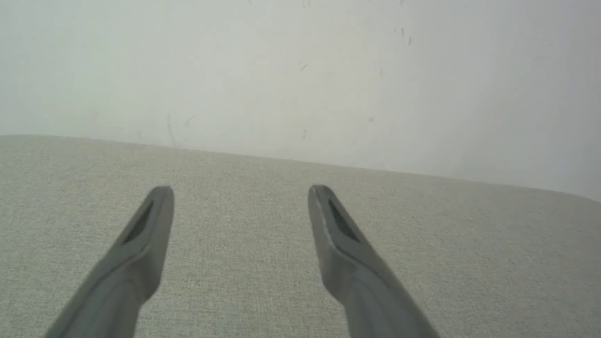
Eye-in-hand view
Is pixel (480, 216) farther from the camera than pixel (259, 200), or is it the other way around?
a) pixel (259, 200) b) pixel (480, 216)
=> b
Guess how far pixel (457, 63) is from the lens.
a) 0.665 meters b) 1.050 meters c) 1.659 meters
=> a
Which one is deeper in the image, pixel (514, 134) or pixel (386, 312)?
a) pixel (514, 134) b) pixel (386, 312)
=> a
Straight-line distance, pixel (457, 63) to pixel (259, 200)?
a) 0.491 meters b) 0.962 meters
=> a
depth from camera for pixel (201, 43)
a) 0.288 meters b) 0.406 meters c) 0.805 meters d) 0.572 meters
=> d
